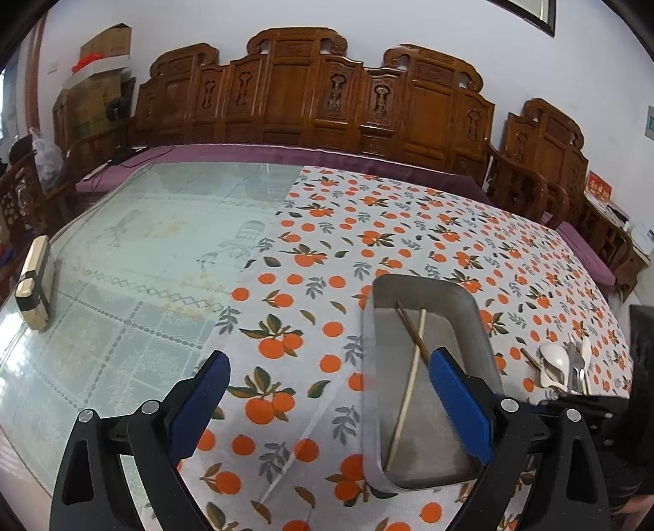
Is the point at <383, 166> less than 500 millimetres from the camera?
nope
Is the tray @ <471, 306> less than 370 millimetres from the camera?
yep
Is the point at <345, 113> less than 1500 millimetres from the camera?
yep
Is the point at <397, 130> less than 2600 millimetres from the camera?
yep
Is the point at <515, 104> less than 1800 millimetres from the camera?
yep
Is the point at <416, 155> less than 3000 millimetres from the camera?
yep
